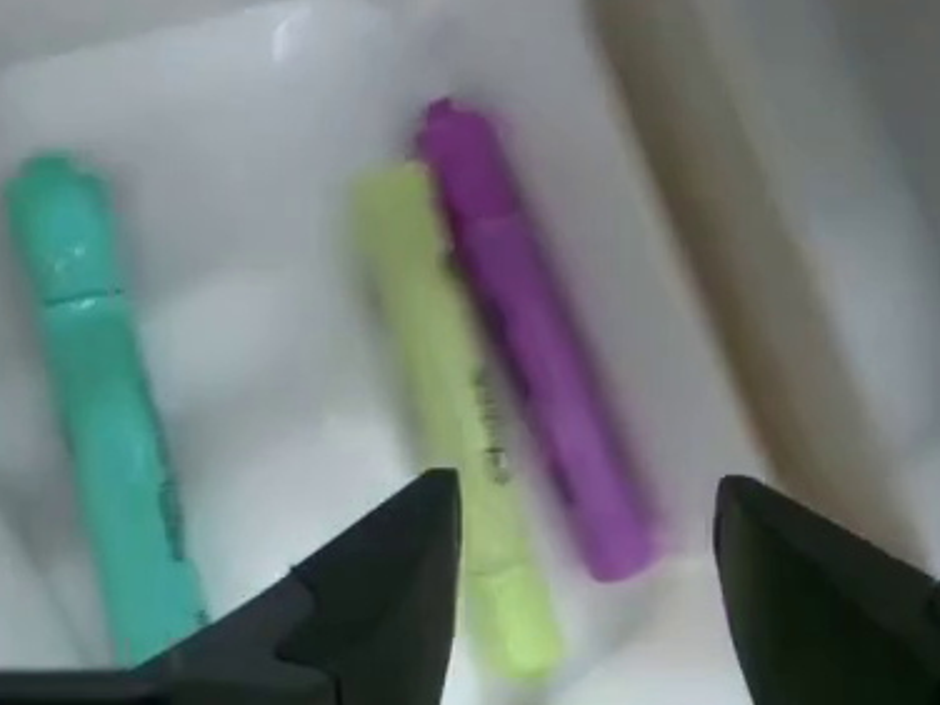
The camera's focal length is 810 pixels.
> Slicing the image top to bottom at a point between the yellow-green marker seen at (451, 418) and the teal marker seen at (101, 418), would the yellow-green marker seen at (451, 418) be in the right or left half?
right
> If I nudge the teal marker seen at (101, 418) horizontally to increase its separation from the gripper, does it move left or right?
left
